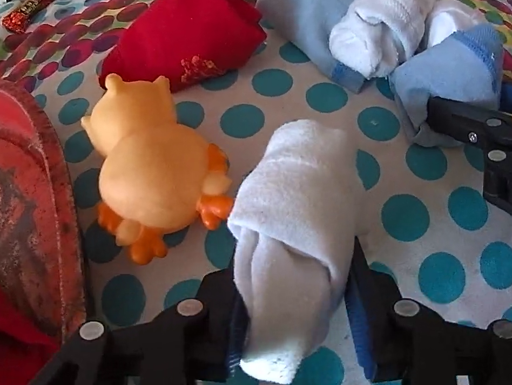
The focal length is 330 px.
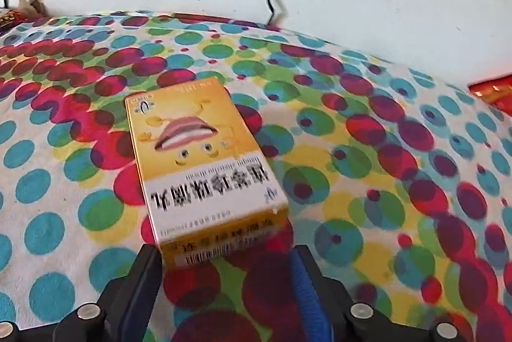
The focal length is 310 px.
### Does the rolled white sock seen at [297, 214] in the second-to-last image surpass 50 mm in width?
no

